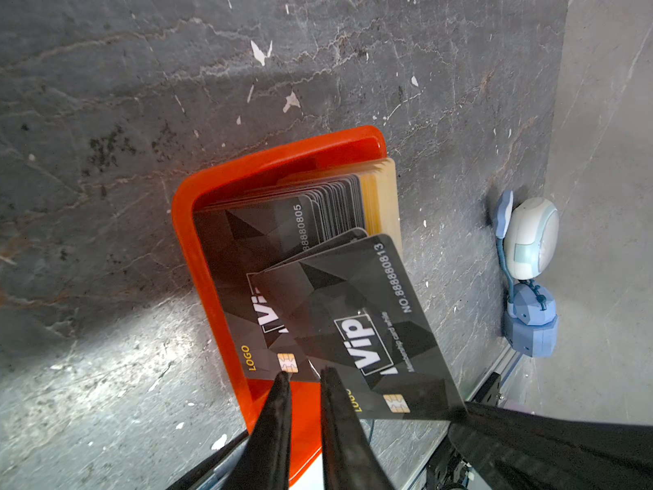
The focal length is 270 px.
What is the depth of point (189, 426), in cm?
13.2
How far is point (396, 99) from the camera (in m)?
0.189
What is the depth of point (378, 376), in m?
0.112
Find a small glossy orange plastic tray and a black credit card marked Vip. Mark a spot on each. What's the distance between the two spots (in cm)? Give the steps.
Small glossy orange plastic tray: pixel (356, 145), depth ≈ 11.7 cm
Black credit card marked Vip: pixel (356, 327), depth ≈ 10.7 cm
Difference across the image ≈ 7.0 cm
Depth difference = 11.7 - 10.7 = 1.0 cm
Straight-line distance = sqrt(difference across the image^2 + depth difference^2) = sqrt(7.0^2 + 1.0^2) = 7.1 cm
